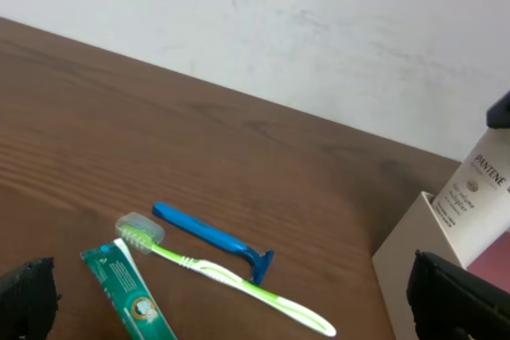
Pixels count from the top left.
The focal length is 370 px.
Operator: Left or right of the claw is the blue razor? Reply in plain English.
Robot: To center on the blue razor, the arm must translate left.
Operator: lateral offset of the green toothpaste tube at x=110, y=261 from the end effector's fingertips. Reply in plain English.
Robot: Centering the tool tip on the green toothpaste tube calls for a sideways translation of 8 centimetres to the left.
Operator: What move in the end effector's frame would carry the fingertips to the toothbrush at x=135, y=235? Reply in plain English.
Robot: Using the gripper's own axes, the move from the fingertips to the toothbrush at x=135, y=235 is 7 centimetres to the left, 12 centimetres down and 16 centimetres forward.
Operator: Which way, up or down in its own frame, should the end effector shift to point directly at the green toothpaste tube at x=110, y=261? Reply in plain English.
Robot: To aim directly at the green toothpaste tube at x=110, y=261, the end effector must shift, in its own frame, down.
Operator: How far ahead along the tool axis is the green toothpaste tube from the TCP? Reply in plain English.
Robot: Projected onto the approach axis, the distance from the fingertips to the green toothpaste tube comes to 13 centimetres.
